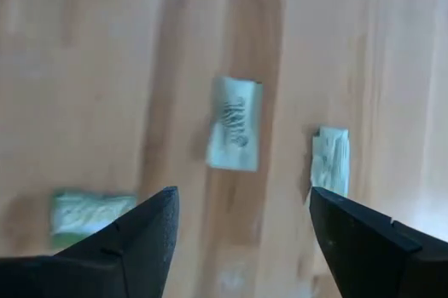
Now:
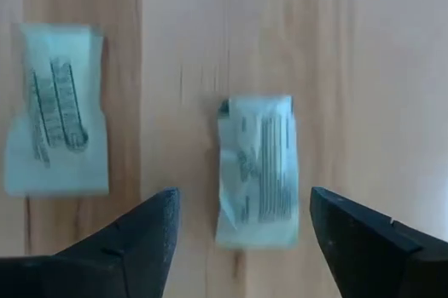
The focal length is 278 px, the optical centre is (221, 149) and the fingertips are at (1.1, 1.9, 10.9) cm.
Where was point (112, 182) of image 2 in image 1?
[256, 166]
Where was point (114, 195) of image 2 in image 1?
[258, 173]
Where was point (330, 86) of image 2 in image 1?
[367, 125]
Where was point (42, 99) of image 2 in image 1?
[228, 117]
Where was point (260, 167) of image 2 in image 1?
[332, 166]
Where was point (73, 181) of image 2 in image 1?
[238, 163]
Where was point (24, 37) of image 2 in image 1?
[223, 84]
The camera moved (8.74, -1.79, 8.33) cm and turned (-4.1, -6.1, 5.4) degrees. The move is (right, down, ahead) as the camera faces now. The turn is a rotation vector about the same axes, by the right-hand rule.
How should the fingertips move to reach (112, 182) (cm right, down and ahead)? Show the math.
In image 1: (256, 166)
Lens distortion: small
With the camera's turn undone = (256, 166) rotated by (4.1, 6.1, -5.4) degrees = (287, 141)
Disparity in x = 287 − 112 = 175 px
Pixels from centre = 287 − 221 = 66 px
Depth = (focal length × move right − pixels from centre × move ahead) / disparity = (278 × 8.74 − 66 × 8.33) / 175 = (2429.72 − 549.78) / 175 = 1879.94 / 175 = 10.7 cm
Right of the camera = (x − centre x) × depth / focal length = (112 − 221) × 10.7 / 278 = -4.2 cm
Down from the camera = (y − centre y) × depth / focal length = (182 − 149) × 10.7 / 278 = 1.3 cm
Offset = (right, down, depth) − fingertips = (-4.2, 1.3, 10.7) − (1.1, 1.9, 10.9) = (-5.3, -0.6, -0.2) cm
Is that point where the fingertips would close? no
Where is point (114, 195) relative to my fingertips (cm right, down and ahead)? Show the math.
In image 1: (258, 173)
Lens distortion: small
With the camera's turn undone = (258, 173) rotated by (4.1, 6.1, -5.4) degrees = (290, 148)
Disparity in x = 290 − 114 = 176 px
Pixels from centre = 290 − 221 = 69 px
Depth = (focal length × move right − pixels from centre × move ahead) / disparity = (278 × 8.74 − 69 × 8.33) / 176 = (2429.72 − 574.77) / 176 = 1854.95 / 176 = 10.5 cm
Right of the camera = (x − centre x) × depth / focal length = (114 − 221) × 10.5 / 278 = -4.0 cm
Down from the camera = (y − centre y) × depth / focal length = (195 − 149) × 10.5 / 278 = 1.7 cm
Offset = (right, down, depth) − fingertips = (-4.0, 1.7, 10.5) − (1.1, 1.9, 10.9) = (-5.1, -0.2, -0.4) cm
Is that point where the fingertips would close? no
